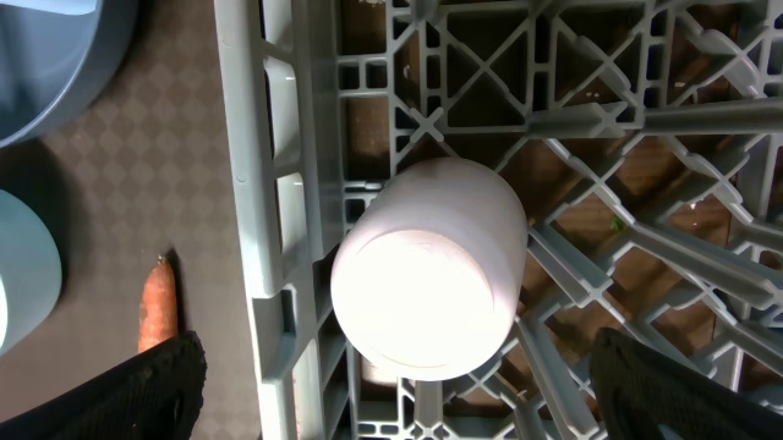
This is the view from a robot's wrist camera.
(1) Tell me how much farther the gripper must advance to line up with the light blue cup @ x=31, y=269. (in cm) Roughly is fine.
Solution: 11cm.
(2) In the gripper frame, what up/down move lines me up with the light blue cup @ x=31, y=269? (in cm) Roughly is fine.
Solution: Down 5cm.
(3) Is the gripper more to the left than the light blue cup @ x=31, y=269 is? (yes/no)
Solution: No.
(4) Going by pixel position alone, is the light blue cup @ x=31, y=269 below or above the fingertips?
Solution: Above.
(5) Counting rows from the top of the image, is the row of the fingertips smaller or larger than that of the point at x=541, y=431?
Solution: Smaller.
